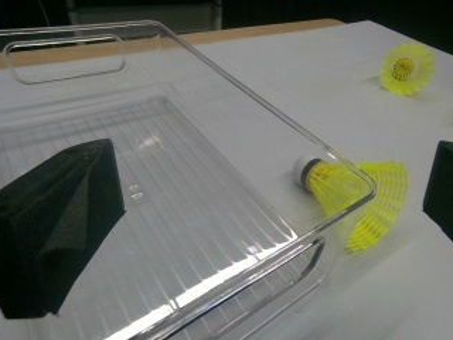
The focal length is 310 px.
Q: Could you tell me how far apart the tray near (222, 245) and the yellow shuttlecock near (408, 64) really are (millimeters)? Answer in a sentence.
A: The real-world distance between the tray near (222, 245) and the yellow shuttlecock near (408, 64) is approximately 348 mm.
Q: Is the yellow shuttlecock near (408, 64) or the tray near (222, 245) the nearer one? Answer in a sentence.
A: Between the yellow shuttlecock near (408, 64) and the tray near (222, 245), the one that comes first in depth is the tray.
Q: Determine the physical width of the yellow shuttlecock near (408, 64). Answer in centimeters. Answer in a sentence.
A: The real width of the yellow shuttlecock near (408, 64) is roughly 6.5 cm.
